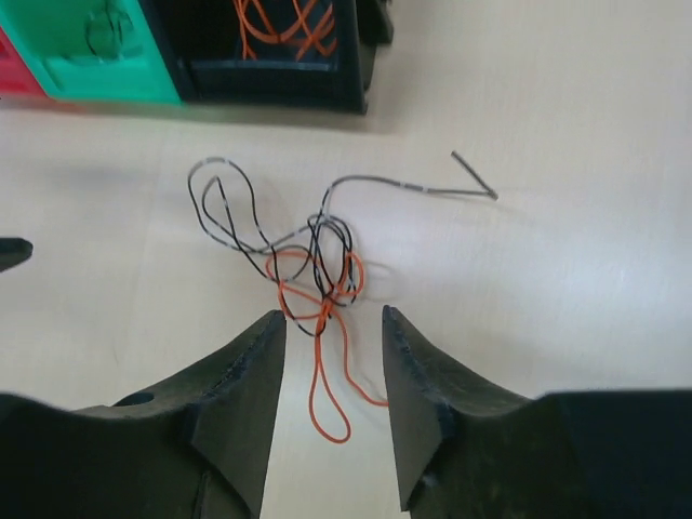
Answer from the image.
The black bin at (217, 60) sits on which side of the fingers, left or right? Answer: Left
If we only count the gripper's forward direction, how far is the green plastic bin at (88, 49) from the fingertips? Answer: 230 mm
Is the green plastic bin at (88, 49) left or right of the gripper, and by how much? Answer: 179 mm to the left
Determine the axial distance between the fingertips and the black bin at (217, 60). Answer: 168 mm
